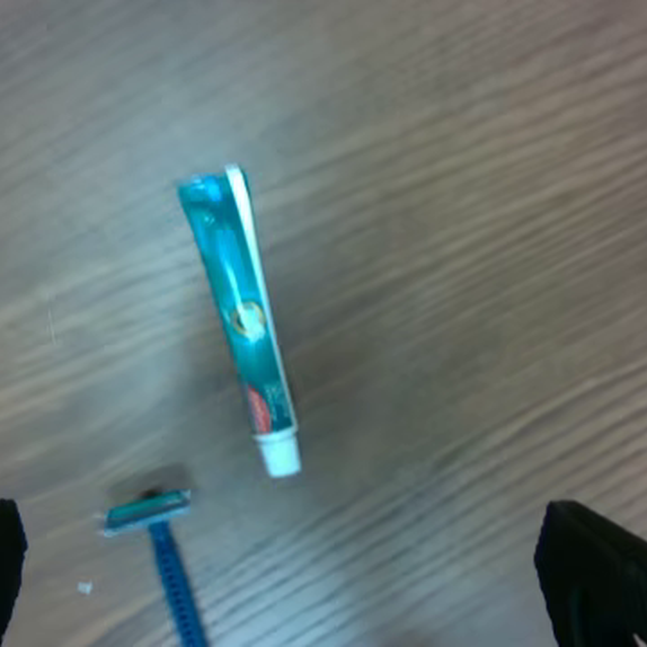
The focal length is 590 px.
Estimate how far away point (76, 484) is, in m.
0.293
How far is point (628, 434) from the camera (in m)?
0.308
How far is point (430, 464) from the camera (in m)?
0.303
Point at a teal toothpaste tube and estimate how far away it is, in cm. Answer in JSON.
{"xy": [214, 194], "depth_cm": 27.9}
